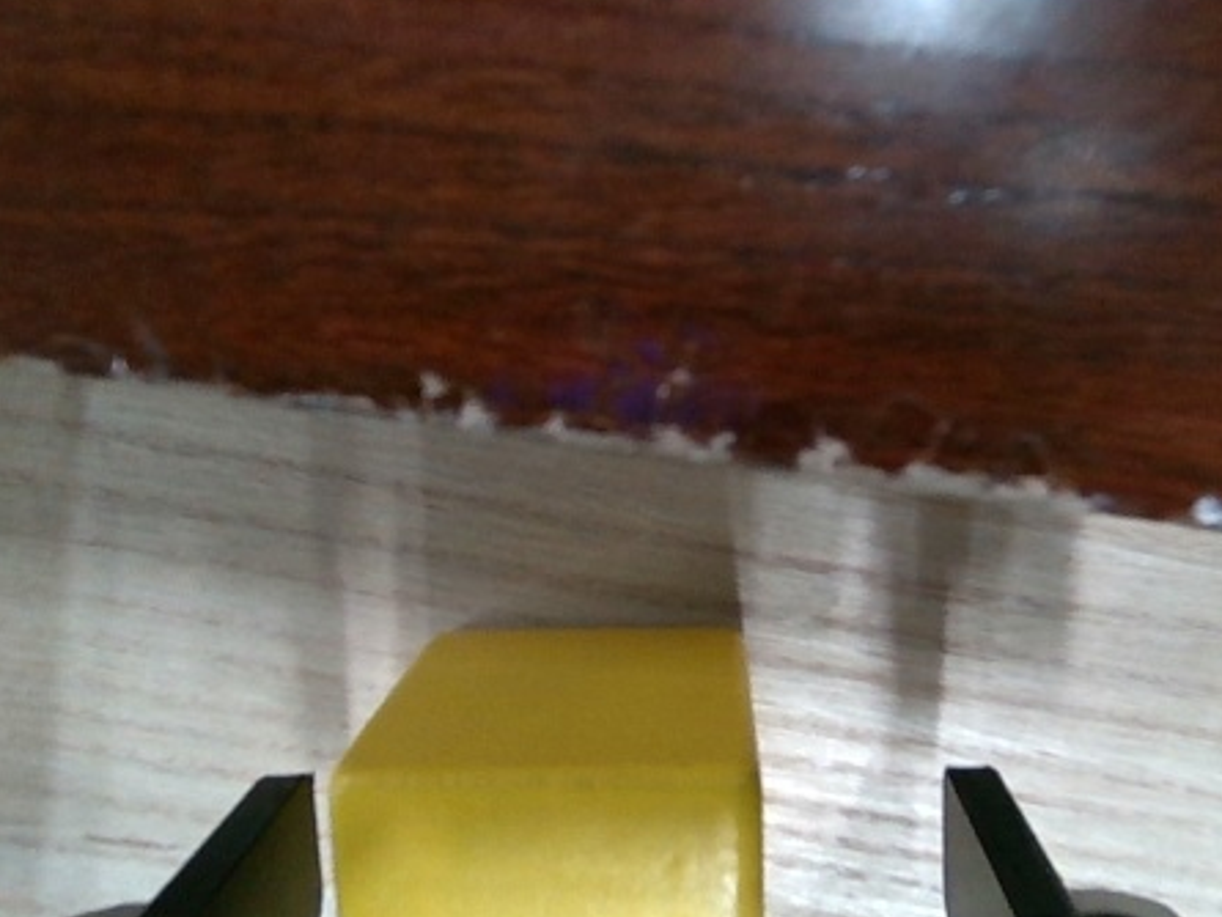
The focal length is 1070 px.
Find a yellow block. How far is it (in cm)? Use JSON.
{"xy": [545, 803], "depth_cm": 11.8}
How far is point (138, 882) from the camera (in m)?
0.171
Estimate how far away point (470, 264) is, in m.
0.077
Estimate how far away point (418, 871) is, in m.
0.117
